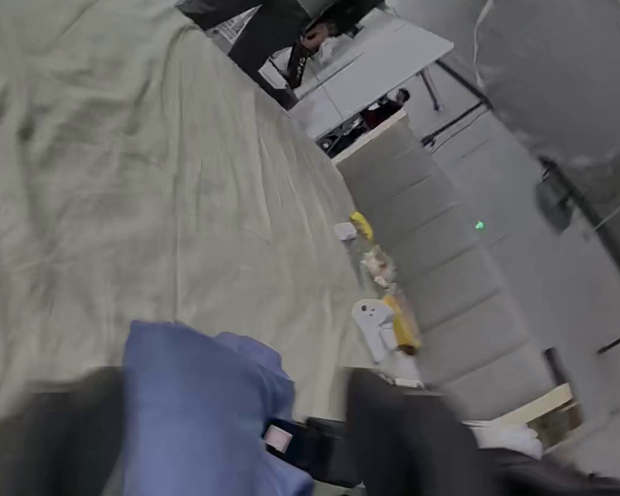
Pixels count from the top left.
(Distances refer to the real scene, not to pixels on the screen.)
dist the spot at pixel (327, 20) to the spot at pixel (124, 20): 0.91 m
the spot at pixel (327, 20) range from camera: 1.13 m
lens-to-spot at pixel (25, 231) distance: 0.17 m
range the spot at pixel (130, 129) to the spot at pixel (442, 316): 0.95 m
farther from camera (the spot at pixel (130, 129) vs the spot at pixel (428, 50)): the spot at pixel (428, 50)
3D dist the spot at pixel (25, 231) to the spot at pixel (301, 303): 0.40 m
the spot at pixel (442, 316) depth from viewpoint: 0.99 m
